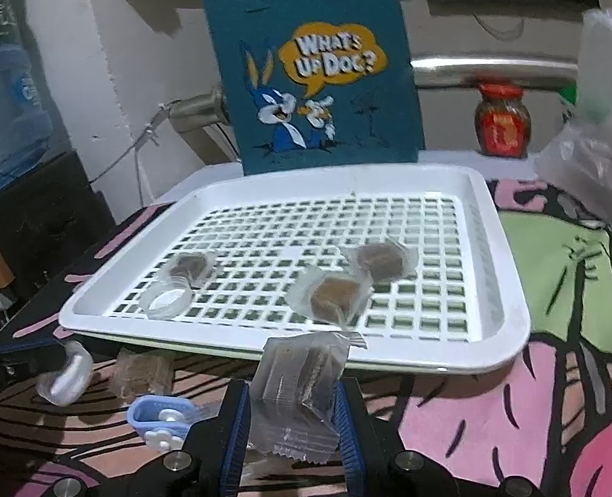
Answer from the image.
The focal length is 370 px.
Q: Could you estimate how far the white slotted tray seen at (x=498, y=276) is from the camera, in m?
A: ~0.187 m
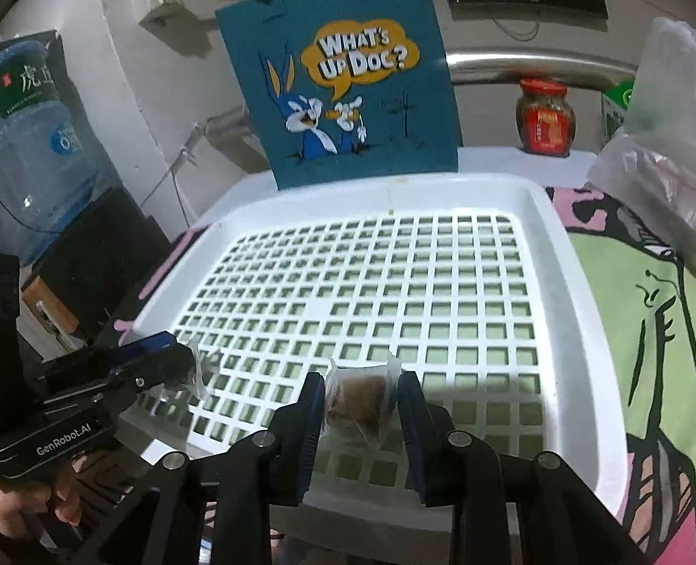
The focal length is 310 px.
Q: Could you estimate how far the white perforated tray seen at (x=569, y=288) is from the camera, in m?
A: ~0.123 m
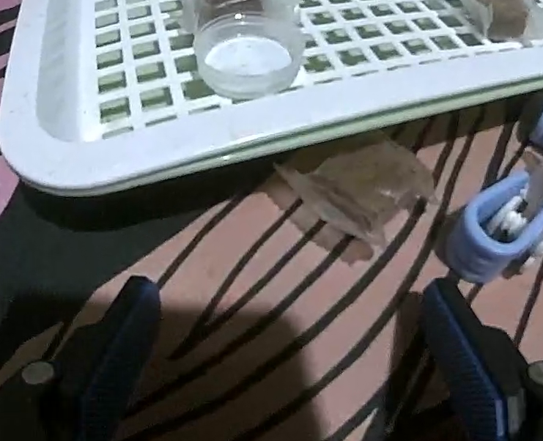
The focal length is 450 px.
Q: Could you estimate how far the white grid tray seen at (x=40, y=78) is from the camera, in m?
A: ~0.131 m
